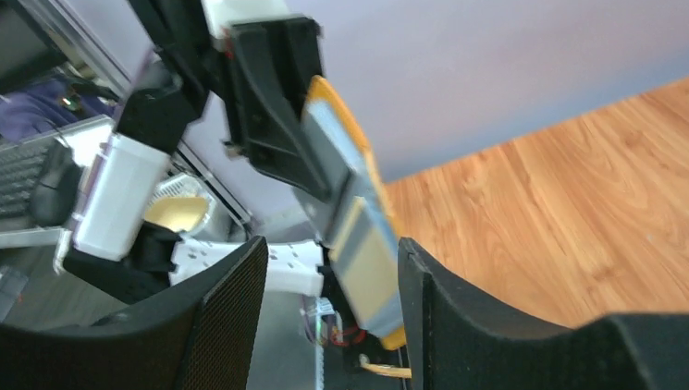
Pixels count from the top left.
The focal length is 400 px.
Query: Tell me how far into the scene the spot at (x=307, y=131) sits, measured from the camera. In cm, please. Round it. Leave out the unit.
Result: 25
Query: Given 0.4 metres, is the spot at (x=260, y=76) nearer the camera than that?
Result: yes
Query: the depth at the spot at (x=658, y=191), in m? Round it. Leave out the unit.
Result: 0.56
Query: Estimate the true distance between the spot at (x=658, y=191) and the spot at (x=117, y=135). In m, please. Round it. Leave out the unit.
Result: 0.69
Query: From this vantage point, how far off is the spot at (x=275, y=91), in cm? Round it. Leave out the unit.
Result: 26
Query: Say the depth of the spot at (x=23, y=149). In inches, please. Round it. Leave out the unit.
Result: 26
